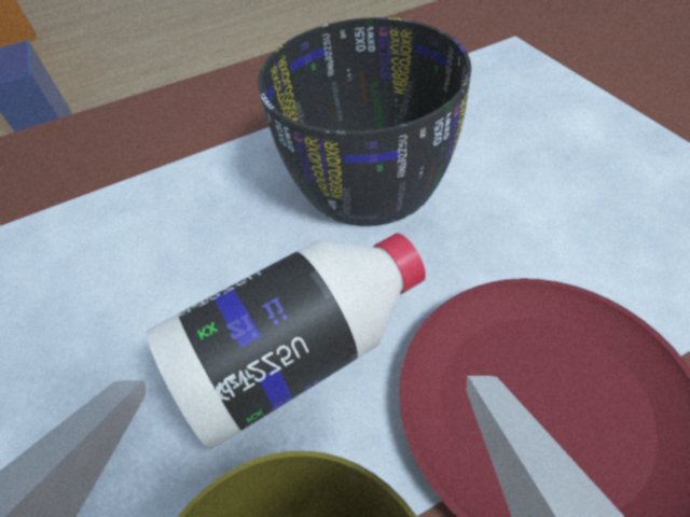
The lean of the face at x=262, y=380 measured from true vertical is 30°.
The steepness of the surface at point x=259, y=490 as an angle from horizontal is 88°.
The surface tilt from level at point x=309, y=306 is 26°.
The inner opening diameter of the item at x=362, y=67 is 0.12 m.
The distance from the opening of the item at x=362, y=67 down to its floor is 0.08 m.
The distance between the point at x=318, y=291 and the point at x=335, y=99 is 0.19 m.
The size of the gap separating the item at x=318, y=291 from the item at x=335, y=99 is 0.03 m.
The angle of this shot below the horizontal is 51°.
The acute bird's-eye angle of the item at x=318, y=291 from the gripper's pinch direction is 32°.
